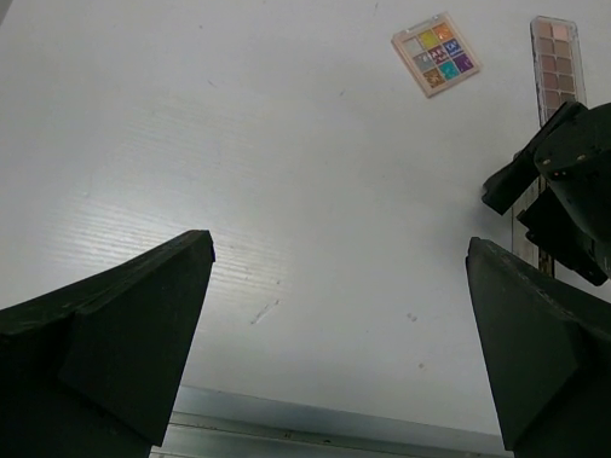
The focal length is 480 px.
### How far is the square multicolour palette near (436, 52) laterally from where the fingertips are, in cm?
right by 8.4cm

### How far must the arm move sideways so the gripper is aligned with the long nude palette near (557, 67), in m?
right by 0.220m

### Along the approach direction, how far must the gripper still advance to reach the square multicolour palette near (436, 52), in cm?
32.9cm

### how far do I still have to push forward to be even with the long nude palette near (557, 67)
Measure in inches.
13.7in

